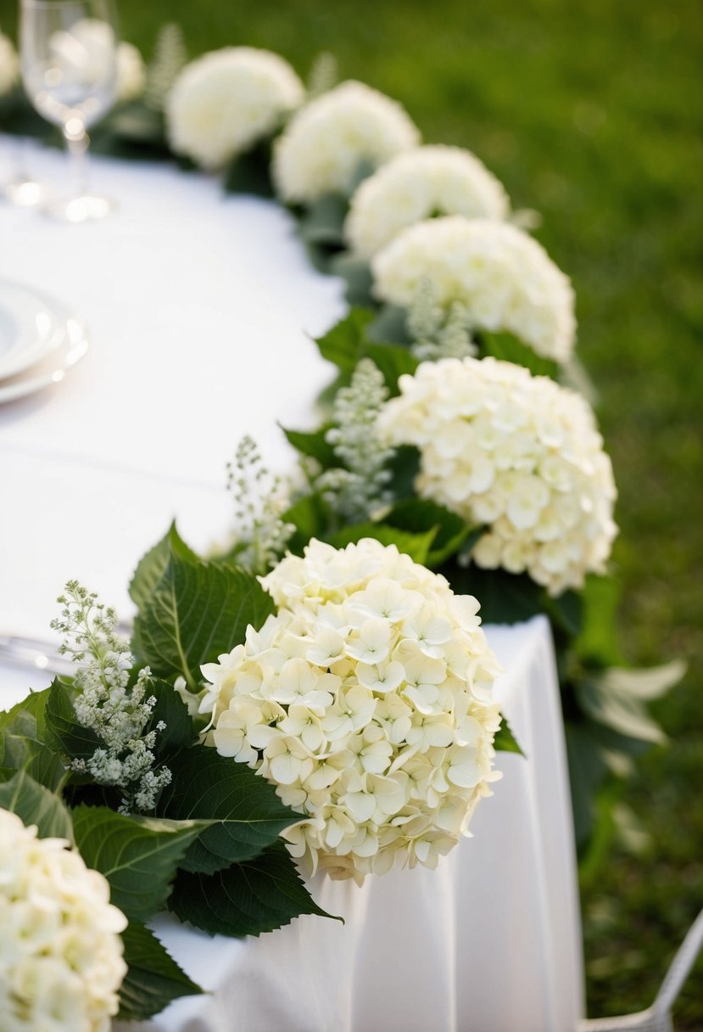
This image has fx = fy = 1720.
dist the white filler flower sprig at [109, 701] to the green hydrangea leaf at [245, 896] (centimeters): 13
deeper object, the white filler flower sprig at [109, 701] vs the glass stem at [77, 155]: glass stem
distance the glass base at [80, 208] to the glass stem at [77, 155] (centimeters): 6
